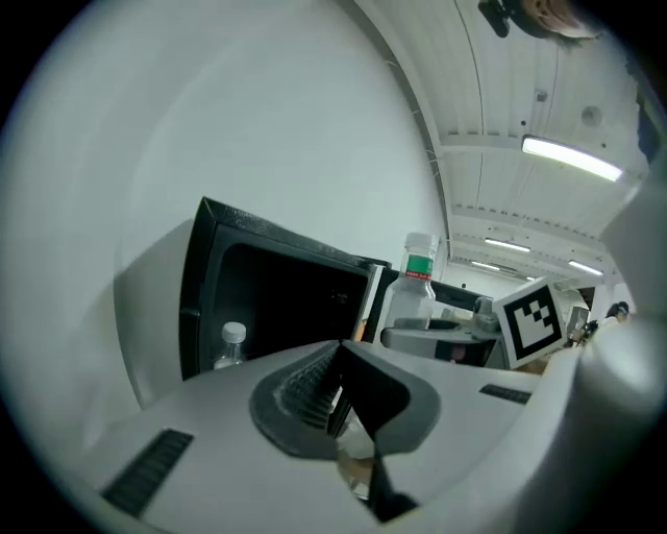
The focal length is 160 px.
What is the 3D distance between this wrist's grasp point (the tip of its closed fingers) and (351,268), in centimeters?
21.3

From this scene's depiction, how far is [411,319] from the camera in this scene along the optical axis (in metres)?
0.170

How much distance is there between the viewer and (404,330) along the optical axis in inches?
6.22

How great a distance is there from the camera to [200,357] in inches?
5.14

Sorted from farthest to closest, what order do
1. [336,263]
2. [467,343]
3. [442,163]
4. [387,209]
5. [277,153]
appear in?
1. [442,163]
2. [387,209]
3. [277,153]
4. [336,263]
5. [467,343]

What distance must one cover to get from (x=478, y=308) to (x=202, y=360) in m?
0.339

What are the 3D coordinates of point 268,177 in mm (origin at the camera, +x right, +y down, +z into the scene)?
(-225, -289, 457)

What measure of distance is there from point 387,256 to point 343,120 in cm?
101.2

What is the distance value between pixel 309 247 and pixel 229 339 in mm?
203

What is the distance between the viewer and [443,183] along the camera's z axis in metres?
2.060

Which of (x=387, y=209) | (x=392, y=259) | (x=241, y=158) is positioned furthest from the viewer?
(x=392, y=259)

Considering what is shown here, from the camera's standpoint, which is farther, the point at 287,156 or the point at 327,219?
the point at 327,219

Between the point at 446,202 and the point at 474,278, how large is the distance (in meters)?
4.683

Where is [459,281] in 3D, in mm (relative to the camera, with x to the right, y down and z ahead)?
(5078, 658, 5560)

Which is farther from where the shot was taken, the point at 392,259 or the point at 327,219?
the point at 392,259

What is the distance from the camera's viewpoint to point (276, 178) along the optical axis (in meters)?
0.478

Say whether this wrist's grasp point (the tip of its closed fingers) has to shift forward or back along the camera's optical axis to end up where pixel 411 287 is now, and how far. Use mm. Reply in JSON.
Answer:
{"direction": "forward", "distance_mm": 66}

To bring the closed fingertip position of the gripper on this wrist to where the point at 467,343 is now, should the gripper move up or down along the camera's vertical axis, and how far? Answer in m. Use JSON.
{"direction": "down", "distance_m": 0.021}

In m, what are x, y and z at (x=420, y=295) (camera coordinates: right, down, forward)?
(0.098, 0.036, 0.170)

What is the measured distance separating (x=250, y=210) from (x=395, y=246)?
125.1 cm

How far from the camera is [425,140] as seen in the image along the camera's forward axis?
1.503 m

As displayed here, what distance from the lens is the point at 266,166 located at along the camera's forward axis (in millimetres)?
439

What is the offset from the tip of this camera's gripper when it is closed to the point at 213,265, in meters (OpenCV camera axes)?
(-0.131, -0.053, 0.023)

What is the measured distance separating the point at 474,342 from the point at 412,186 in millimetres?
1697

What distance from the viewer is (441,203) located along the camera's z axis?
9.322 feet

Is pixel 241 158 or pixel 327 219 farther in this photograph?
pixel 327 219

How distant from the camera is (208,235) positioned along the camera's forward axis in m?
0.124
